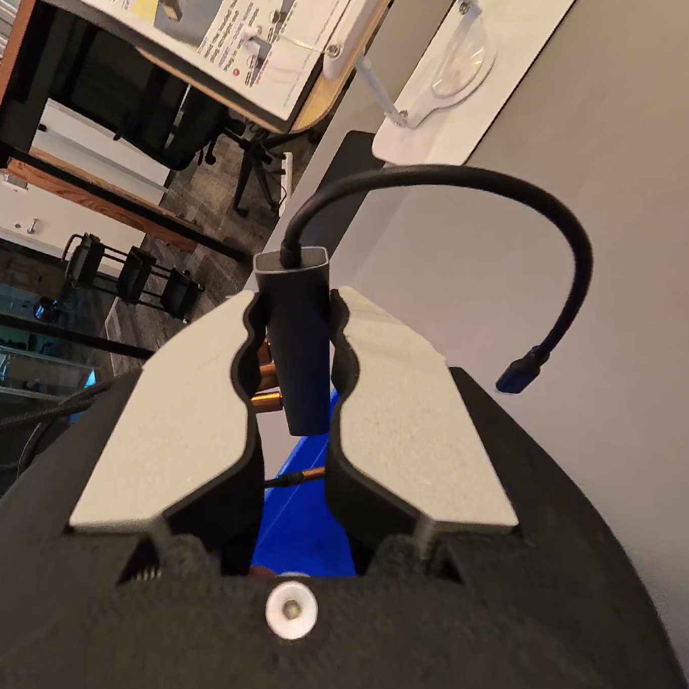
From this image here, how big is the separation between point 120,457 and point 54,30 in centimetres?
171.9

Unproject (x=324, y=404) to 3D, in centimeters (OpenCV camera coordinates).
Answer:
(-0.8, 2.2, 15.0)

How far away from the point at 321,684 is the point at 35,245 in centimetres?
438.0

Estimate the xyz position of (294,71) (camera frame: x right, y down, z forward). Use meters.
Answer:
(-0.047, -0.248, 0.357)

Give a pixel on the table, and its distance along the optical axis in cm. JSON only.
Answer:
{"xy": [650, 315], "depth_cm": 30.4}

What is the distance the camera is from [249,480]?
0.232 ft

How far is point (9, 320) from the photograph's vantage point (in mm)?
1417

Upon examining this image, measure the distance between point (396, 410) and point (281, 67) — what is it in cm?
38.9

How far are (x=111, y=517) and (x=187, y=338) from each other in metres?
0.047

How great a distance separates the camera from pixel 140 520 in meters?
0.060

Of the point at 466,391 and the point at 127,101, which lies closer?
the point at 466,391

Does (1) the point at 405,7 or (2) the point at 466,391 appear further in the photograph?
(1) the point at 405,7

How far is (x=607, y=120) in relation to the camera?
35.5 cm

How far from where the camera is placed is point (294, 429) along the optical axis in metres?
0.159

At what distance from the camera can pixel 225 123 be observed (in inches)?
68.40

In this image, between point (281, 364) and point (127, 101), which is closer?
point (281, 364)

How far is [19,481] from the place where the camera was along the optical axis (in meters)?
0.063

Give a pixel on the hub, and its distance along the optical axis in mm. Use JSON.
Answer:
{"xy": [295, 341], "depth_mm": 129}

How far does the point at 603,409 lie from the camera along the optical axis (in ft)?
1.011
